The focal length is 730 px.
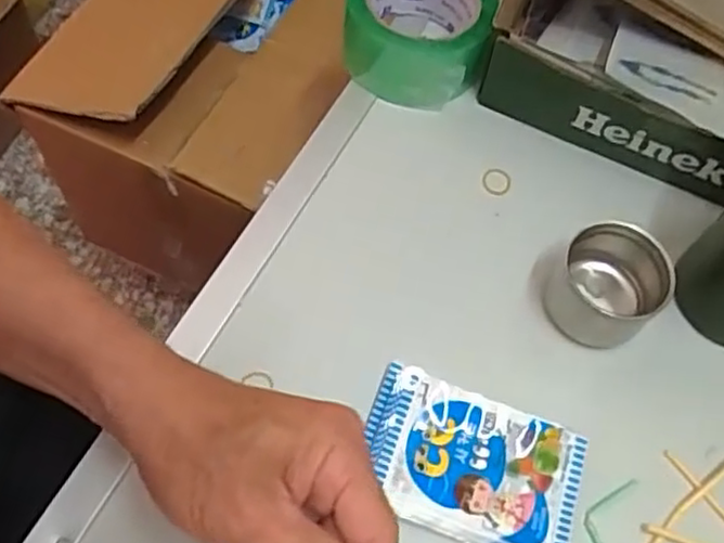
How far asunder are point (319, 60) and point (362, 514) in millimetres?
487

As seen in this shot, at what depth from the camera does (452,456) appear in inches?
15.93

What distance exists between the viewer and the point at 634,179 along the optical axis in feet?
1.657

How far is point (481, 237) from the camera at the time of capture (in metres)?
0.489

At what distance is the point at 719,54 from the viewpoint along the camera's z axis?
528mm

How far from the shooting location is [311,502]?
307 millimetres

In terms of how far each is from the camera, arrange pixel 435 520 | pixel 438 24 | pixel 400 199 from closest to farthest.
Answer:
1. pixel 435 520
2. pixel 400 199
3. pixel 438 24

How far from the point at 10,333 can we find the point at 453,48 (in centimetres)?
32.5

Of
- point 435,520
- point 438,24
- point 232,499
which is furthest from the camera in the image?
point 438,24

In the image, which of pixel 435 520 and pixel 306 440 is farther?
pixel 435 520

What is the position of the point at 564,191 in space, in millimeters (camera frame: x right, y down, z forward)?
(137, -55, 494)

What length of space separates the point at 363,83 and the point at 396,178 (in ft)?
0.268

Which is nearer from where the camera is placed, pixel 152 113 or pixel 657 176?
pixel 657 176

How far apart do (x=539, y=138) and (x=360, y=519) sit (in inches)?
12.75

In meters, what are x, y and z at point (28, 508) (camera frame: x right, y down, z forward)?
(-0.194, 0.137, 0.435)

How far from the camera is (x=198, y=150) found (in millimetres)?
635

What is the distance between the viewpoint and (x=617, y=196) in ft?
1.627

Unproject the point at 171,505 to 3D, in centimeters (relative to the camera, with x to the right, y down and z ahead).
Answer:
(-7.5, 9.1, 29.3)

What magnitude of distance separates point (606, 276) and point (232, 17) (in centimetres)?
52.4

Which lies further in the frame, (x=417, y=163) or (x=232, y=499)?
(x=417, y=163)

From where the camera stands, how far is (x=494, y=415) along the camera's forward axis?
414mm

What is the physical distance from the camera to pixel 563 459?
40.4 centimetres

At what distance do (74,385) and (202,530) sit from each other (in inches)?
3.45
